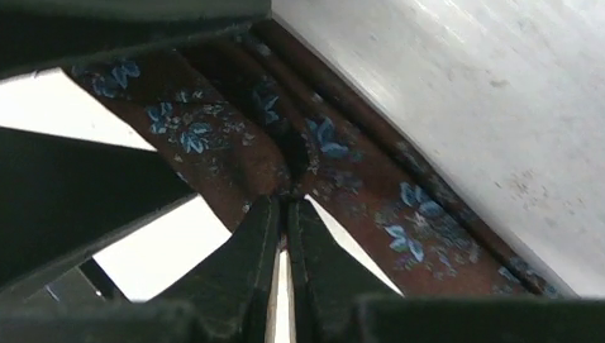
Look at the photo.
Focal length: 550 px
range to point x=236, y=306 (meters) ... 0.08
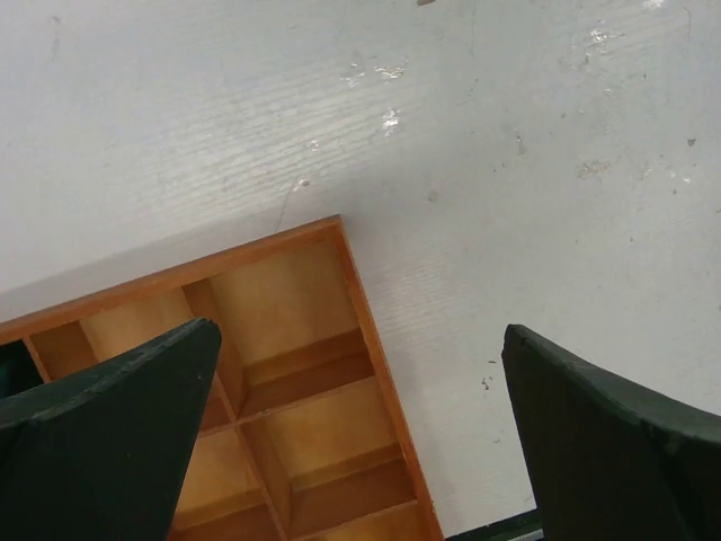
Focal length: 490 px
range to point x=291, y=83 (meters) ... 0.28
